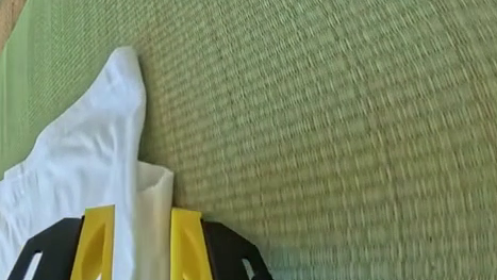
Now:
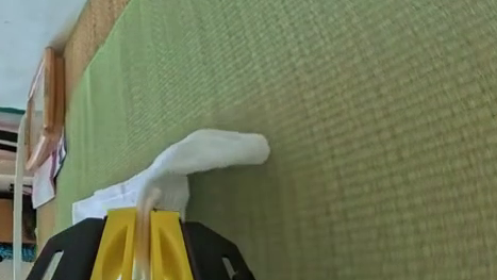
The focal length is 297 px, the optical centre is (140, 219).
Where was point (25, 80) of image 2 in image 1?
out of view
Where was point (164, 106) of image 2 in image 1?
[54, 85]
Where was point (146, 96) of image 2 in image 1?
[43, 75]
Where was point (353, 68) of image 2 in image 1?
[200, 32]
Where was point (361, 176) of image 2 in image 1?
[200, 146]
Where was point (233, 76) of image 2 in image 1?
[104, 51]
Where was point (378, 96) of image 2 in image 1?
[220, 58]
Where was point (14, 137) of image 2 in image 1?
out of view
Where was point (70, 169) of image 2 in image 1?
out of view
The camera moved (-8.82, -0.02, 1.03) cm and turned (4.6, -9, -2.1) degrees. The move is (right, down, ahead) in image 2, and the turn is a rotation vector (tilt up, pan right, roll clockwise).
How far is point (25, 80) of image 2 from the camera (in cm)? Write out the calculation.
Same point in image 1: out of view, so can't triangulate
Estimated depth ≈ 117.7 cm
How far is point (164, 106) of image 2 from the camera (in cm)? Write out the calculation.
Same point in image 1: (54, 85)
Lens distortion: too large to triangulate
Estimated depth ≈ 41.7 cm
